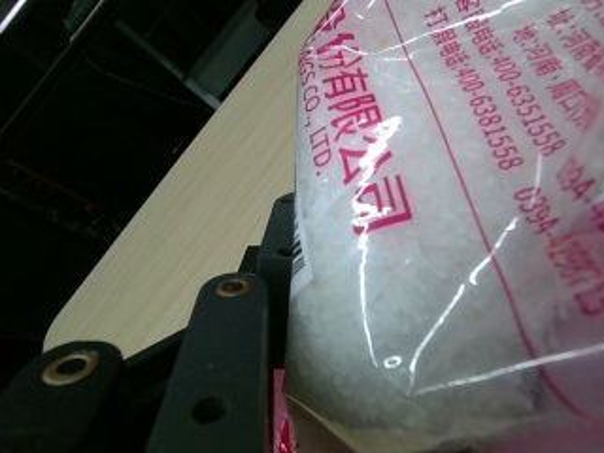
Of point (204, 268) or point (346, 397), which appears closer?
point (346, 397)

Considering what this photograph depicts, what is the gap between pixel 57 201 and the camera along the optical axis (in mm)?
1617

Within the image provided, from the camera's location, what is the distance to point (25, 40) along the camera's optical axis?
1.482m

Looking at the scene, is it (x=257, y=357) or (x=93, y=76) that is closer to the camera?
(x=257, y=357)

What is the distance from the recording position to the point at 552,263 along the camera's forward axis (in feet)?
0.188

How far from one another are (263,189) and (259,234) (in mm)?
45

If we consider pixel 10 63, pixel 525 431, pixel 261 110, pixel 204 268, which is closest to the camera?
pixel 525 431

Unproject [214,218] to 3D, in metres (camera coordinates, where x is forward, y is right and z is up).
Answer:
(0.365, -0.075, 0.007)

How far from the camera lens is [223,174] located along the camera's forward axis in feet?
1.295

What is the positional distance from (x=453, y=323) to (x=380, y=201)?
0.99 inches

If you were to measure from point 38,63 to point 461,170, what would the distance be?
1.815 metres

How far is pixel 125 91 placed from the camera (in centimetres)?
156.7

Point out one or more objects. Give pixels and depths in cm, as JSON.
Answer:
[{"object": "bag", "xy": [504, 218], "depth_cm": 6.3}]

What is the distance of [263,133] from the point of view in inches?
14.99

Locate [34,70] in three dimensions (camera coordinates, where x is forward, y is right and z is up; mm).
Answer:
(1518, -934, 548)

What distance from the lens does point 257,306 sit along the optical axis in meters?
0.073

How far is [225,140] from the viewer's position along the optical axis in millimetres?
432

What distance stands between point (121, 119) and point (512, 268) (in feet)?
5.736
